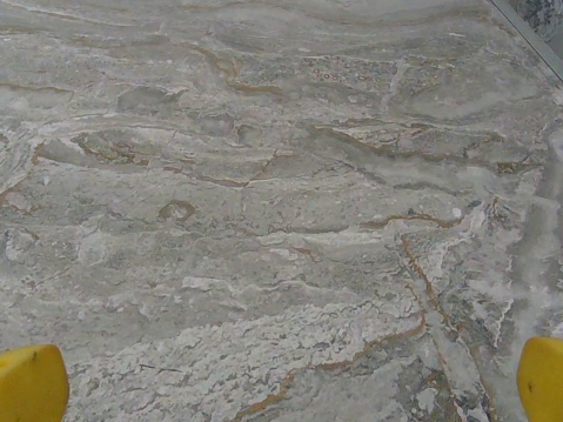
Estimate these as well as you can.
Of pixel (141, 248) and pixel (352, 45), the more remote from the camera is pixel (352, 45).
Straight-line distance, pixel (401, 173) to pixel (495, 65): 124 mm.
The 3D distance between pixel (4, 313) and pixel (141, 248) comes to 52 mm.
